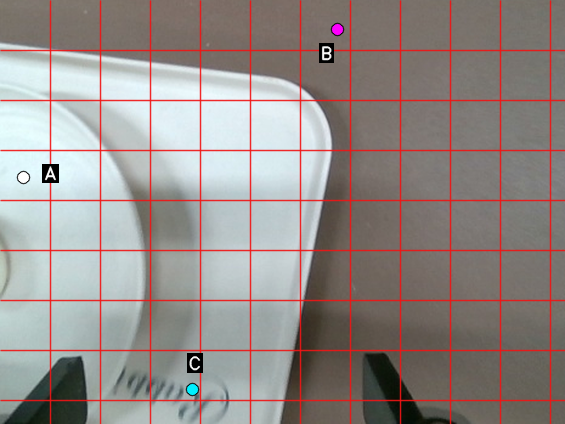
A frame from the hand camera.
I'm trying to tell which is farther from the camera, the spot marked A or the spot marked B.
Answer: The spot marked A
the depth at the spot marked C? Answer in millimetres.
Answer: About 247 mm
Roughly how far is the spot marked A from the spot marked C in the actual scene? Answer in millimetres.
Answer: About 154 mm
